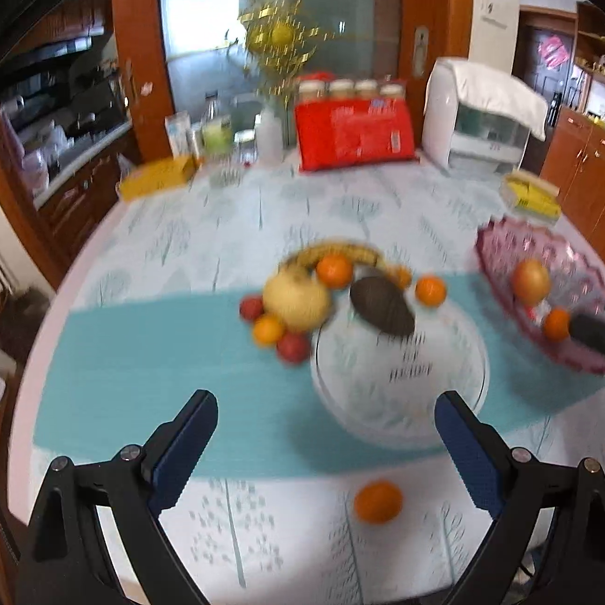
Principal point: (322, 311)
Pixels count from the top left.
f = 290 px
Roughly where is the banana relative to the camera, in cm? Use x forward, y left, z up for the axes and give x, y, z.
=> (35.2, -4.9, 7.6)
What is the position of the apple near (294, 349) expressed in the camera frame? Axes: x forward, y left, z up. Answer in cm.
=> (27.1, 2.7, -3.3)
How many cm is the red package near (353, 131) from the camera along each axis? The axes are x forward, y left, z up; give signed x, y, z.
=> (50.6, -6.5, 38.4)
